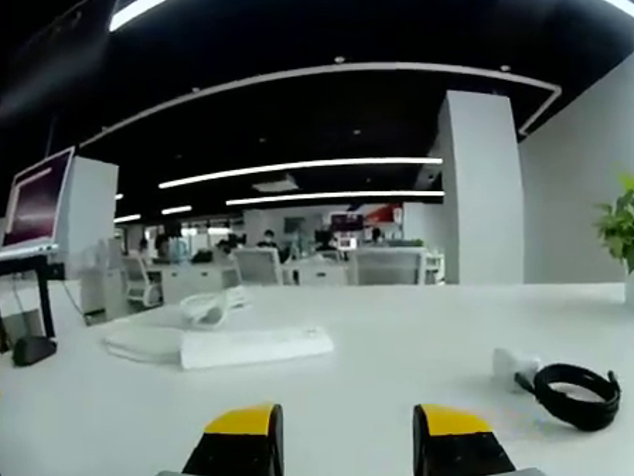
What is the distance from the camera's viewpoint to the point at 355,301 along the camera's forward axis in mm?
817

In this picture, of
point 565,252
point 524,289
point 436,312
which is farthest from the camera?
point 565,252

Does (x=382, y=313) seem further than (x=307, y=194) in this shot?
No

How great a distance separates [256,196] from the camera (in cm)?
510.7

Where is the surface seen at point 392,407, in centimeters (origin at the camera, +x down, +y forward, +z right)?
(15.5, 23.8, 6.8)

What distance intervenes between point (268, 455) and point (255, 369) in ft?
1.014

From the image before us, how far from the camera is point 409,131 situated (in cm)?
384.8

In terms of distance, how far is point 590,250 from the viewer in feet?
6.352

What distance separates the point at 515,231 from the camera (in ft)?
8.521

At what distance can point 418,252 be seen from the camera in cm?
165.9

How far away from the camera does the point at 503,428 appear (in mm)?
169

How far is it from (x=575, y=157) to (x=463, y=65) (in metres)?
1.475

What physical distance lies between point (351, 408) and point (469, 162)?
3.123 metres

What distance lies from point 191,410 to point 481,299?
2.469 feet

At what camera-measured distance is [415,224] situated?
15.450 ft

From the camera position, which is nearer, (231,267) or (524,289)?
(524,289)

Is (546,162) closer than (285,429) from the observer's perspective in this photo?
No

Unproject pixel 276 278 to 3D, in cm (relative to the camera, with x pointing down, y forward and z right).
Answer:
(33.2, 248.2, -33.9)

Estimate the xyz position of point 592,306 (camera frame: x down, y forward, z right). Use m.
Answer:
(0.143, 0.490, 0.672)

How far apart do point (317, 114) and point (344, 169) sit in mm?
1391

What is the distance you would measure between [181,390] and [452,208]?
3115mm

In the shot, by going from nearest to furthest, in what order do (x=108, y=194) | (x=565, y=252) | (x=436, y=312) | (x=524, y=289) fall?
(x=436, y=312) → (x=524, y=289) → (x=565, y=252) → (x=108, y=194)

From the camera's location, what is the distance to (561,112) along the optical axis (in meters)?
2.292
